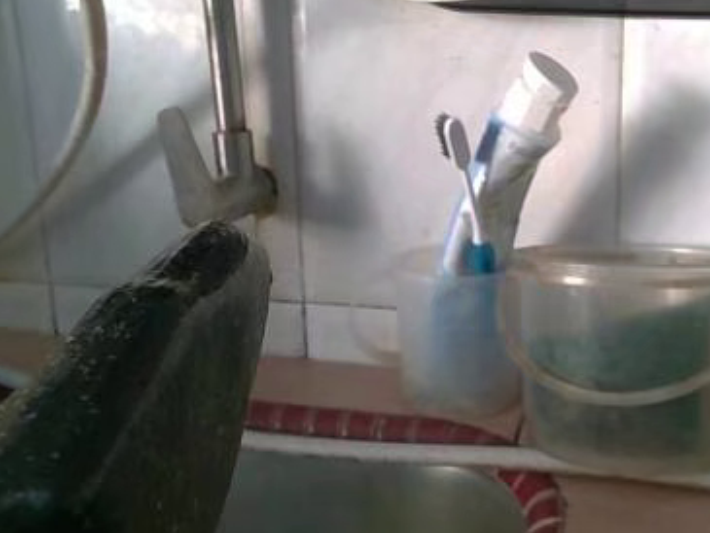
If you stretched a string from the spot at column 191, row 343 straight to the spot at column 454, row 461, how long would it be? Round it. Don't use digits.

thirty-two centimetres

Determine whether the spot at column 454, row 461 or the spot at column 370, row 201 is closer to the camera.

the spot at column 454, row 461

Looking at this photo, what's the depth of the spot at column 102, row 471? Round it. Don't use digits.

six centimetres

